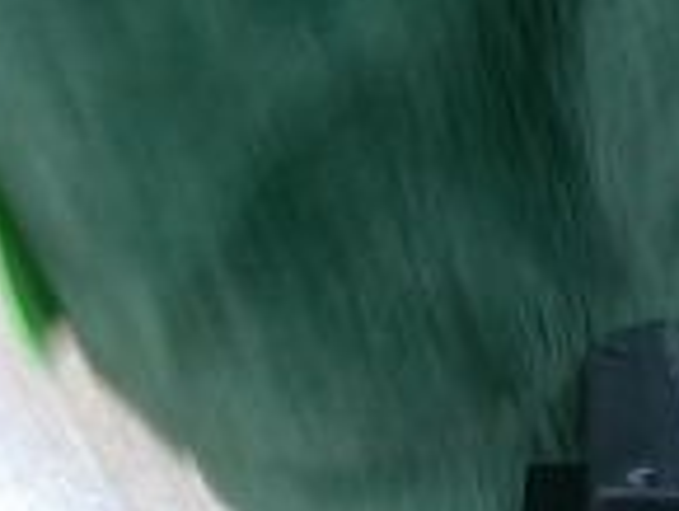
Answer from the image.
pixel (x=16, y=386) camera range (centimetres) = 16.4
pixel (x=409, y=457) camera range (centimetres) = 10.6
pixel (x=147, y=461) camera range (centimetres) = 15.0
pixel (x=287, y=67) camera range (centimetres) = 11.8
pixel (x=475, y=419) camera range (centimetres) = 10.5
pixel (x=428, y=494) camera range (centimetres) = 10.7
